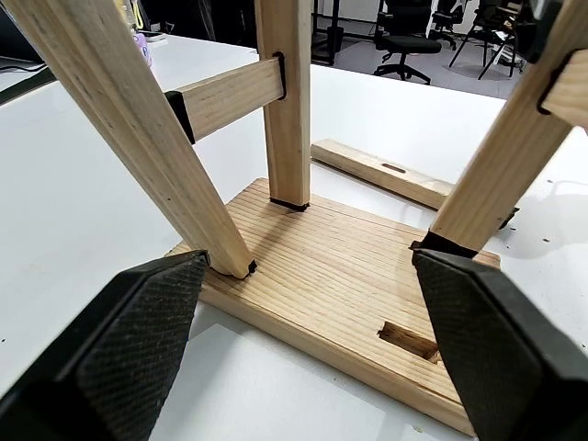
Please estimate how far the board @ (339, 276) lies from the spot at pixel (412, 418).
My estimate is 9.6 cm.
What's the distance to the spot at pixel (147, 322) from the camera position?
Looks like 6.3 cm.
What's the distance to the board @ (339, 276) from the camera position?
About 20.9 cm from the camera.
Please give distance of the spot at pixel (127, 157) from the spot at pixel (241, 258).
About 9.2 cm apart.
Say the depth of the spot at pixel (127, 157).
The camera is 12.0 cm from the spot at pixel (127, 157).
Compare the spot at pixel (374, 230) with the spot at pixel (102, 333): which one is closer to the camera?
It looks like the spot at pixel (102, 333) is nearer.
